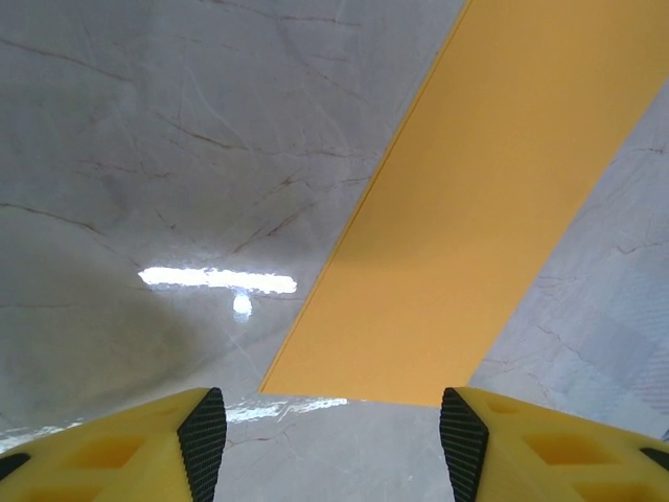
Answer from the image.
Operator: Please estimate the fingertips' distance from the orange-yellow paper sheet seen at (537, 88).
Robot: Approximately 0.104 m.
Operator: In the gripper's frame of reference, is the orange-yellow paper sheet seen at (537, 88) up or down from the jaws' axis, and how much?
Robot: 0.063 m up.
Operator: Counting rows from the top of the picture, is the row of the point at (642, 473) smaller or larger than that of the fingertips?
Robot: Larger.
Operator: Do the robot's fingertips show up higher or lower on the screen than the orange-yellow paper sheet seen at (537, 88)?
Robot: Lower.
